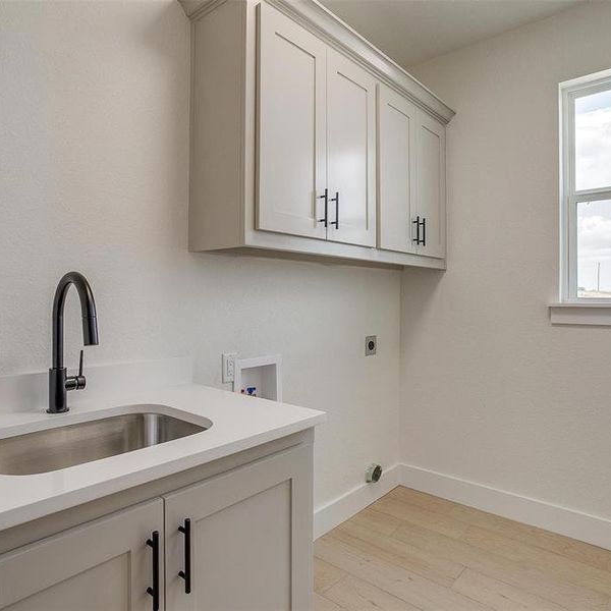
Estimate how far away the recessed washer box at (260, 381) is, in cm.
199.7
